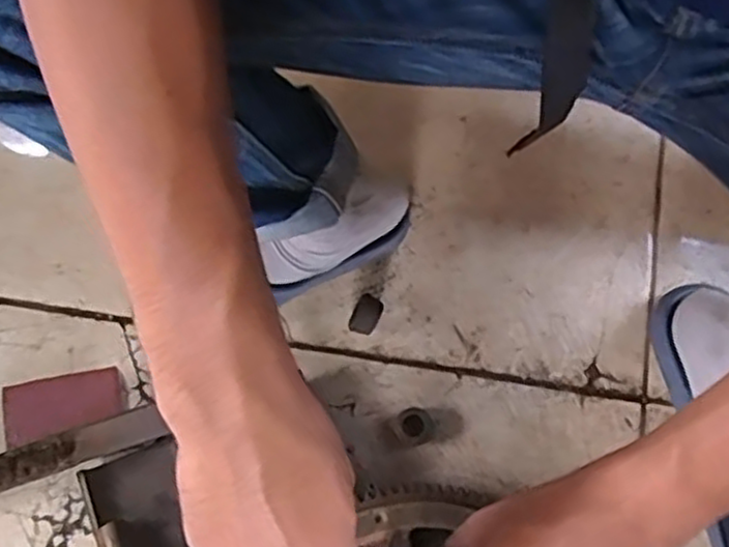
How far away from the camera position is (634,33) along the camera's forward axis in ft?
1.287

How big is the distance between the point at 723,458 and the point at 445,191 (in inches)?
15.91

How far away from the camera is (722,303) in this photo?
57.5 cm

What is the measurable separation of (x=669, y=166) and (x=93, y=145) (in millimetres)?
581

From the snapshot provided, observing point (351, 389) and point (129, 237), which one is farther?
point (351, 389)

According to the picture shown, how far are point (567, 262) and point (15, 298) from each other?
19.50 inches

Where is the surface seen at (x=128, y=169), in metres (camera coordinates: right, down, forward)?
(-0.078, -0.035, 0.246)

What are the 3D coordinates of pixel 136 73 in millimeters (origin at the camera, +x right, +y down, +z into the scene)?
(-72, -63, 233)

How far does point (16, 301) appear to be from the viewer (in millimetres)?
661

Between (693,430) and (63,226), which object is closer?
(693,430)

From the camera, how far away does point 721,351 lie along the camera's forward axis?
1.823 ft

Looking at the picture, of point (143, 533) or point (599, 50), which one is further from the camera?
point (143, 533)

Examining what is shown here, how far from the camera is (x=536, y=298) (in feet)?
2.169

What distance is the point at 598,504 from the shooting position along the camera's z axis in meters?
0.359

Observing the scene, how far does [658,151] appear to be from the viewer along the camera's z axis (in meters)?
0.684

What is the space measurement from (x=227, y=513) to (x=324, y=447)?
4.6cm

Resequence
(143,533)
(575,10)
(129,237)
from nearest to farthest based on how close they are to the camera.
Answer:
1. (129,237)
2. (575,10)
3. (143,533)

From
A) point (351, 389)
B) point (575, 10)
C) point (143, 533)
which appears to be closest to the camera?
point (575, 10)

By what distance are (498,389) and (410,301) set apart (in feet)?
0.350

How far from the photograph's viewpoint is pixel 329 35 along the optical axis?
359 mm

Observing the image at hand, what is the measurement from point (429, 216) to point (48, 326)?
356 millimetres

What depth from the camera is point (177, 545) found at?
1.931 feet

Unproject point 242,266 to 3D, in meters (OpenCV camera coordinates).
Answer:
(-0.043, -0.002, 0.264)
